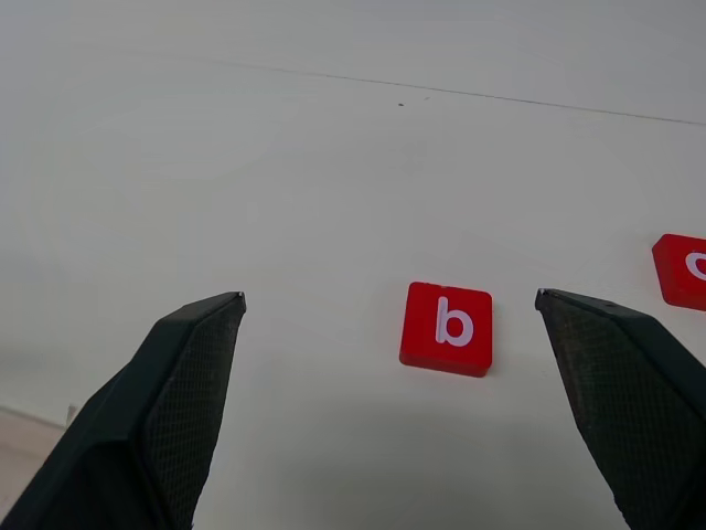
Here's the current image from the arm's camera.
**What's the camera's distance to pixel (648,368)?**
The camera is 67 mm from pixel (648,368).

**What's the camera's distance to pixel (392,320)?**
The camera is 172 mm from pixel (392,320).

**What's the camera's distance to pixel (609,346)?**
The camera is 76 mm from pixel (609,346).

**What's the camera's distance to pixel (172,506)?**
The camera is 64 mm from pixel (172,506).

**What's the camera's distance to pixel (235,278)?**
The camera is 178 mm from pixel (235,278).

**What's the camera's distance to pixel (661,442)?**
The camera is 63 mm from pixel (661,442).

